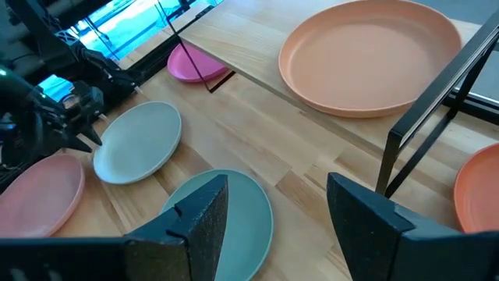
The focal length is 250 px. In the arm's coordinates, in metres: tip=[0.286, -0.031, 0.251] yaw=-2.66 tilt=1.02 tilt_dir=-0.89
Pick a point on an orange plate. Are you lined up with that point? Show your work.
Orange plate: pixel (477, 180)
Spot straight below the gripper: (328, 276)
Gap right in the picture ≈ 0.201 m
Gap up in the picture ≈ 0.099 m
Picture right, in the arm's axes = (cos(yaw), sin(yaw)) = (cos(-2.66), sin(-2.66)) = (-0.886, -0.463)
Picture up, in the arm's axes = (-sin(yaw), cos(yaw)) = (0.463, -0.886)
Move = gap right * picture right + gap up * picture up = 0.201 * (-0.886, -0.463) + 0.099 * (0.463, -0.886) = (-0.132, -0.181) m
Goal = tip + move = (0.286, -0.031) + (-0.132, -0.181) = (0.154, -0.212) m
Length of the move = sqrt((-0.132)^2 + (-0.181)^2) = 0.224 m
Lined up (within 0.02 m)? 0.224 >= 0.02, so no
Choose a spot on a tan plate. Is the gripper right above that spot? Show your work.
Tan plate: pixel (368, 51)
Spot straight below the gripper: (328, 276)
Gap right in the picture ≈ 0.093 m
Gap up in the picture ≈ 0.214 m
Picture right, in the arm's axes = (cos(yaw), sin(yaw)) = (cos(-2.66), sin(-2.66)) = (-0.886, -0.463)
Picture up, in the arm's axes = (-sin(yaw), cos(yaw)) = (0.463, -0.886)
Move = gap right * picture right + gap up * picture up = 0.093 * (-0.886, -0.463) + 0.214 * (0.463, -0.886) = (0.017, -0.233) m
Goal = tip + move = (0.286, -0.031) + (0.017, -0.233) = (0.303, -0.264) m
Length of the move = sqrt(0.017^2 + (-0.233)^2) = 0.234 m
Lined up (within 0.02 m)? 0.234 >= 0.02, so no
